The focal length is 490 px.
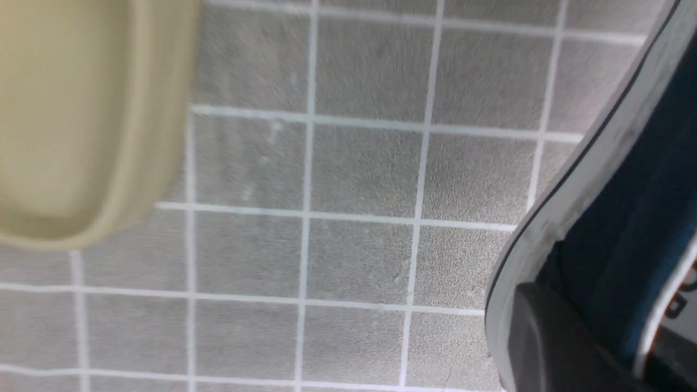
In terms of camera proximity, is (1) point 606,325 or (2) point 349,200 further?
(2) point 349,200

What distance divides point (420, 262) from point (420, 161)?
0.149 ft

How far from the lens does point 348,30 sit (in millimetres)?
197

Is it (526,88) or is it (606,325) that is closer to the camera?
(606,325)

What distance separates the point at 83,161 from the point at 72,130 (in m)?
0.012

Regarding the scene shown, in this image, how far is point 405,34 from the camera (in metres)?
0.198

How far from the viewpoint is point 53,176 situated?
188mm

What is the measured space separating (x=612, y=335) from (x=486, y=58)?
14.4 cm

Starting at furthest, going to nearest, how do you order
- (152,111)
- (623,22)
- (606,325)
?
1. (623,22)
2. (152,111)
3. (606,325)

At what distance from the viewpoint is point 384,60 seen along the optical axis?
7.88 inches

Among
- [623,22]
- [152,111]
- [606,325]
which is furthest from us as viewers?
[623,22]

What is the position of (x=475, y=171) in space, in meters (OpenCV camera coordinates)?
(0.050, -0.015, 0.212)

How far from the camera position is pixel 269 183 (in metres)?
0.210

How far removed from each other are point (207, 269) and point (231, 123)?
0.065m

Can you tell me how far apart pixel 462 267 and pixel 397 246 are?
3.1cm

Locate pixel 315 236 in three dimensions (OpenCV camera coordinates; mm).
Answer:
(-19, 14, 216)

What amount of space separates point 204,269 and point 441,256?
0.105m

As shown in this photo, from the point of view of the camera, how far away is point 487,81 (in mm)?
204

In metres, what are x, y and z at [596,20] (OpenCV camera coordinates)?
(0.096, -0.074, 0.200)

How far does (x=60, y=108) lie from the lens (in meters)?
0.182

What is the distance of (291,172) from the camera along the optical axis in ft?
0.687

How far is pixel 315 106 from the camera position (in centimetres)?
20.3

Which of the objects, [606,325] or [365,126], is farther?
[365,126]
